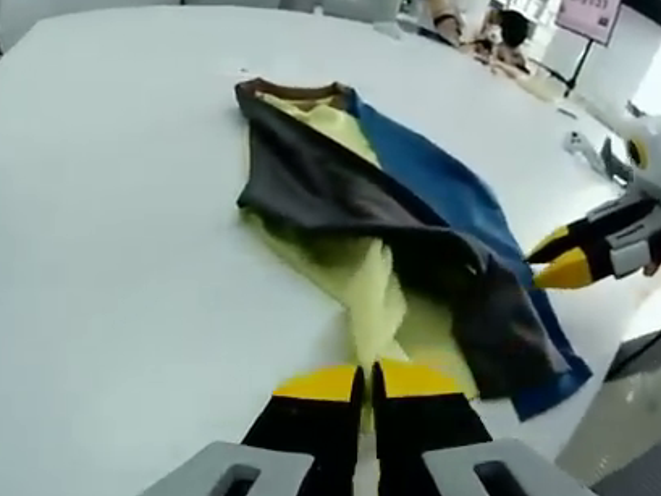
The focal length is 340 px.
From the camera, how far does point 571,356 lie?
9.02 inches

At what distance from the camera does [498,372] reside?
0.673ft

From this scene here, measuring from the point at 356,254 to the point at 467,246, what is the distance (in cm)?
7.5

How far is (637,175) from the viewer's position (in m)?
0.191

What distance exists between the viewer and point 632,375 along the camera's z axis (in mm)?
225

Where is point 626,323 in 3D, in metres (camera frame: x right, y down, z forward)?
(0.334, 0.101, 0.278)

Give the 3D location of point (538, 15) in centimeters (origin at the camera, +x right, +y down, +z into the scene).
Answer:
(260.5, -288.5, 298.1)

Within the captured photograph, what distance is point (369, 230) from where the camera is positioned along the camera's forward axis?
8.98 inches

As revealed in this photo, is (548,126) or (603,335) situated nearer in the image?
(603,335)

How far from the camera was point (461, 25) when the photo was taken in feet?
3.911

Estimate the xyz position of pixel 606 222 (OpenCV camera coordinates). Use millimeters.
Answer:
(238, -15, 226)

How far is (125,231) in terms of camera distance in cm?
21.9

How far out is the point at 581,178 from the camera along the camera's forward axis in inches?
21.61

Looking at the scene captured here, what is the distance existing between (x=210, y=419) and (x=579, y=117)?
1.649 meters

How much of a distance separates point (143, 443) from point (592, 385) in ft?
1.079

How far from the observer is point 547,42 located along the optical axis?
3414 millimetres

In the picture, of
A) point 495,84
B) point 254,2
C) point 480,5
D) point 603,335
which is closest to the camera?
point 603,335

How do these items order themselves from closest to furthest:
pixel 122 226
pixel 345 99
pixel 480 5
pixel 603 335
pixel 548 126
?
1. pixel 122 226
2. pixel 603 335
3. pixel 345 99
4. pixel 548 126
5. pixel 480 5

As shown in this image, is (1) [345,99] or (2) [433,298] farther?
(1) [345,99]

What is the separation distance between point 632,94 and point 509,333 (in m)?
5.459

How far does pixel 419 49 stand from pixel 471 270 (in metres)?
1.006

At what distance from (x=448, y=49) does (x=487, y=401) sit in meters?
1.370

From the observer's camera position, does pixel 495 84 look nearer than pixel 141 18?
No
